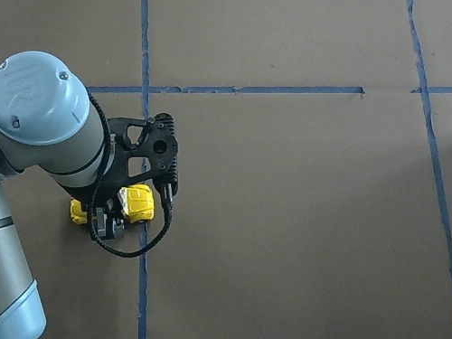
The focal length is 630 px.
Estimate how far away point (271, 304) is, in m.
0.794
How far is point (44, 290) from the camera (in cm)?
79.6
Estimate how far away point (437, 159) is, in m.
0.859
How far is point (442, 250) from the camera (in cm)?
82.0
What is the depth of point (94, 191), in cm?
64.9
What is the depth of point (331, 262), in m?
0.816
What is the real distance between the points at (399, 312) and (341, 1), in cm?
46.0
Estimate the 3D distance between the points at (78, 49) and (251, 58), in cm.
25.4
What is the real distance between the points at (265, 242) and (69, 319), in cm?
26.8
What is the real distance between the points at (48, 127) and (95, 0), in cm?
49.2
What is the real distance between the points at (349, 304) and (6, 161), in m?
0.483
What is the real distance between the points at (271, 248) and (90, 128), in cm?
36.0
